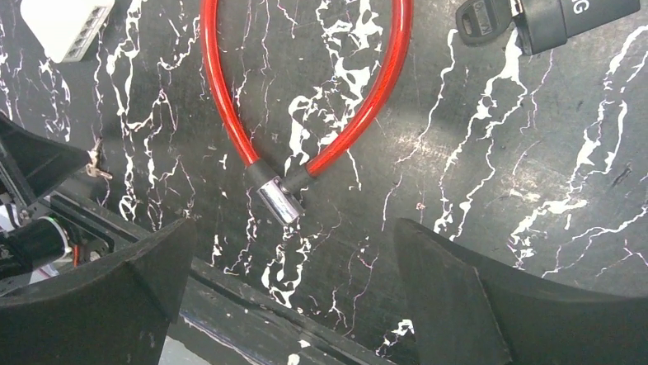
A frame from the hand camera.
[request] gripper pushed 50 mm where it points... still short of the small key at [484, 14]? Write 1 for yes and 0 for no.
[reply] 1
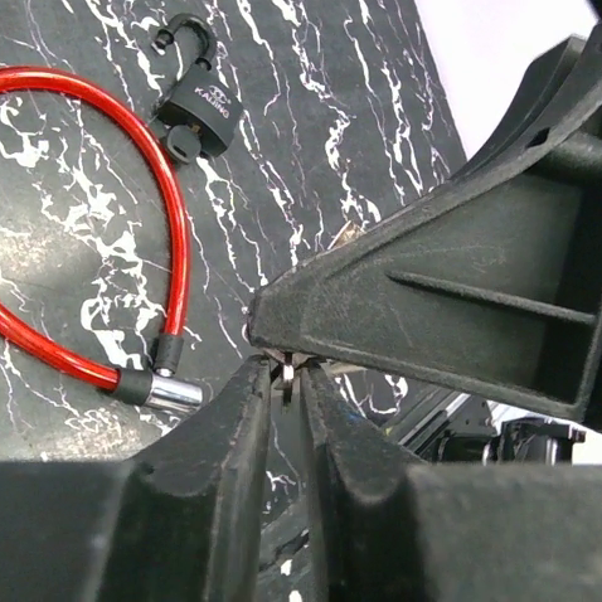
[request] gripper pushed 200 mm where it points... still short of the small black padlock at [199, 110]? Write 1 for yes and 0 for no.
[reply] 1
